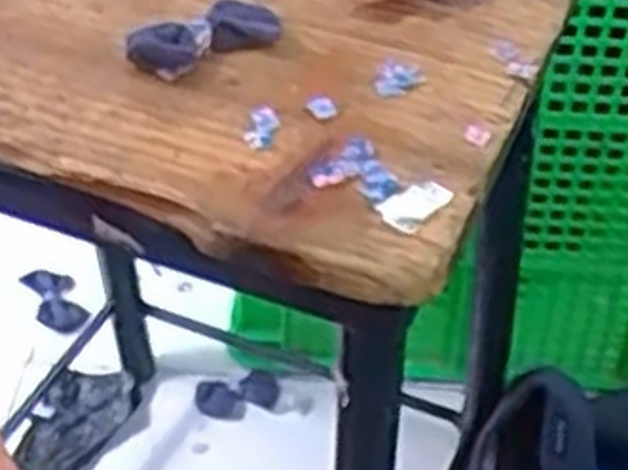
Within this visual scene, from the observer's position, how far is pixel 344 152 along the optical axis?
0.529m

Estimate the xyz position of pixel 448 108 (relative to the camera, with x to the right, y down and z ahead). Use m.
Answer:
(0.062, -0.058, 0.554)

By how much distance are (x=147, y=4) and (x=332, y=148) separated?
0.149 m

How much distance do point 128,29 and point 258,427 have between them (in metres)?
0.560

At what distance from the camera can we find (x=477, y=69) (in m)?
0.580

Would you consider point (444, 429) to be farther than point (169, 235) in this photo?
Yes

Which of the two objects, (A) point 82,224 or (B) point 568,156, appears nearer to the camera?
(A) point 82,224

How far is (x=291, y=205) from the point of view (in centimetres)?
50.4

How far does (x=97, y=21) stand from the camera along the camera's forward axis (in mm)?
604

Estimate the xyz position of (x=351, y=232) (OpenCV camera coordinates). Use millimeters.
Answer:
(16, -1, 491)

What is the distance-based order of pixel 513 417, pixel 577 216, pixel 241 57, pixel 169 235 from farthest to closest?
1. pixel 577 216
2. pixel 513 417
3. pixel 241 57
4. pixel 169 235

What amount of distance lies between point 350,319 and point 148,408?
599mm

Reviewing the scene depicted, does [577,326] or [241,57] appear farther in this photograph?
[577,326]

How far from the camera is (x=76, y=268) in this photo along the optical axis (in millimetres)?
1208

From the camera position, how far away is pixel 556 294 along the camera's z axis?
1029 millimetres

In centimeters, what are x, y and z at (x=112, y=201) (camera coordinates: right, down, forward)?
(-8.7, -1.5, 52.6)

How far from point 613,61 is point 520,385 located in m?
0.247

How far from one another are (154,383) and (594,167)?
437 millimetres

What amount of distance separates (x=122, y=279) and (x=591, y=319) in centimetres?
40.6

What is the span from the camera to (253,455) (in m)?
1.070

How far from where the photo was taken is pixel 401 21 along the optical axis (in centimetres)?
60.6

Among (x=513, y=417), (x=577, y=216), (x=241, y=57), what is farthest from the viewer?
(x=577, y=216)

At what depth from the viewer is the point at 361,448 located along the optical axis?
1.915ft
